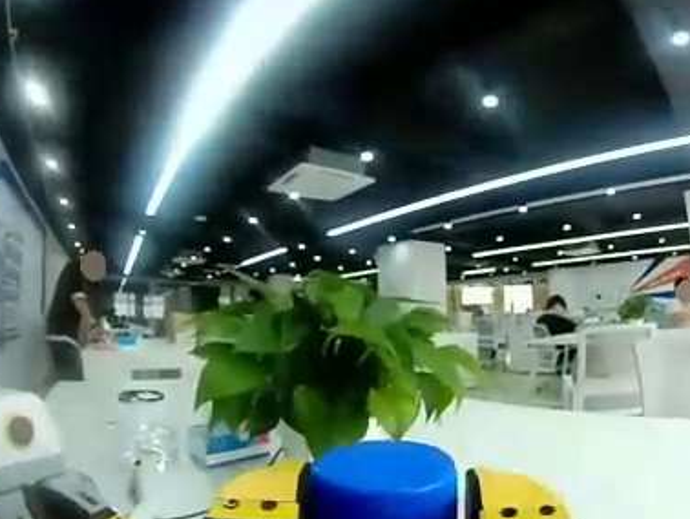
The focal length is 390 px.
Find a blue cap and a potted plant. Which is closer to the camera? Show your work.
Blue cap: at (384, 494), depth ≈ 8.0 cm
Potted plant: at (327, 357), depth ≈ 40.1 cm
Compare the depths: 8.0 < 40.1
Answer: blue cap
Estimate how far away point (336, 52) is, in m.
2.347
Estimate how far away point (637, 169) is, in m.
3.667
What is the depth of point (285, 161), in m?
3.782
